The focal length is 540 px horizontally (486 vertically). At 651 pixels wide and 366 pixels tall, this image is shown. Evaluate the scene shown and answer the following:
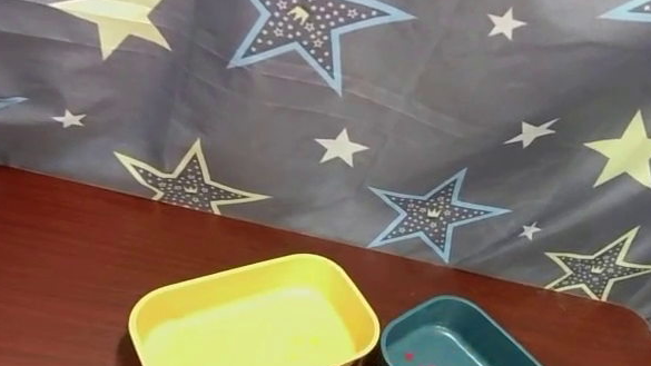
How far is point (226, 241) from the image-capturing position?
77.1 cm

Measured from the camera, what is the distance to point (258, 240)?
0.792 metres

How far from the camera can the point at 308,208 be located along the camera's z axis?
75.7 centimetres

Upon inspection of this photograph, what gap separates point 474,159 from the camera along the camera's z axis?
650 mm

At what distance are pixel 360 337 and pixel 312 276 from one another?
0.320ft

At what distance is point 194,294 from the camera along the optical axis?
0.598m

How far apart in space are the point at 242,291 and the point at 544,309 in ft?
1.507

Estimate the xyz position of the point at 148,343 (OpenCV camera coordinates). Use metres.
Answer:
(-0.185, 0.189, 0.583)

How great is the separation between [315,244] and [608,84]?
454 millimetres

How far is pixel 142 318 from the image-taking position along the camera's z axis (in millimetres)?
558

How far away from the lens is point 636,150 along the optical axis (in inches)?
23.87

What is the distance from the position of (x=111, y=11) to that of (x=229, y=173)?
0.234 m

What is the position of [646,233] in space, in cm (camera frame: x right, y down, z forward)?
(45.4, 7.8, 71.0)

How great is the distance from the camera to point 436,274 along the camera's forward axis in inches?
30.89

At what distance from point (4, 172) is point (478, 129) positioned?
608mm

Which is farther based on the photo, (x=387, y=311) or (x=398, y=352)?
(x=387, y=311)

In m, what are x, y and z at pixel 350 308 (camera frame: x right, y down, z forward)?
(0.030, 0.163, 0.620)

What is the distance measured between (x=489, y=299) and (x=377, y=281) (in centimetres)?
16.8

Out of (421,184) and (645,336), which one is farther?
(645,336)

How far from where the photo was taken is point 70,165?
2.478ft
